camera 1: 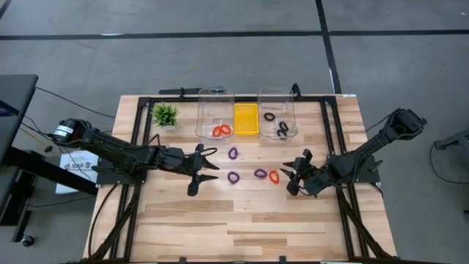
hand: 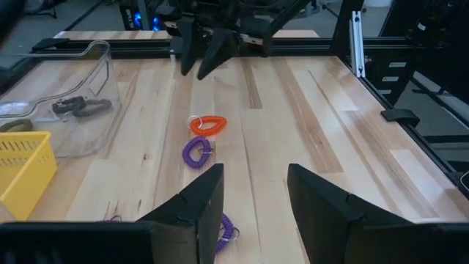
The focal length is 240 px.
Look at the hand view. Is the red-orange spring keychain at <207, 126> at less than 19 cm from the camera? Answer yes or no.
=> No.
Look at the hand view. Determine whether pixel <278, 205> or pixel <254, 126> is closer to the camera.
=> Pixel <278, 205>.
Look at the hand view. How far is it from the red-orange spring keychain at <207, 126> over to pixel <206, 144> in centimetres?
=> 4.6 cm.
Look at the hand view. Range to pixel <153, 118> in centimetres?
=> 41.4 cm.
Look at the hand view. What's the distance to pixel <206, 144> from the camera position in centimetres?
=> 36.3 cm.
